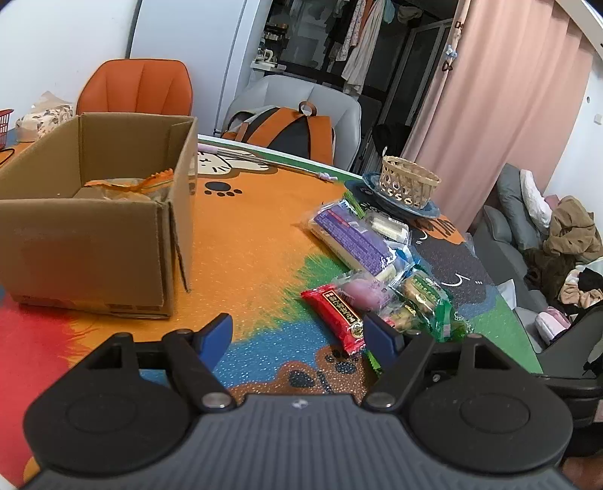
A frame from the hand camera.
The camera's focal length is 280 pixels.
The vector from the backpack @ column 290, row 128 to the orange chair @ column 137, row 90 has a length of 64.3cm.
The vector from the open cardboard box @ column 93, row 211 to the orange-wrapped snack @ column 127, row 184 has a length of 2.5cm.
The camera sees the orange chair @ column 137, row 90 at a depth of 81.5cm.
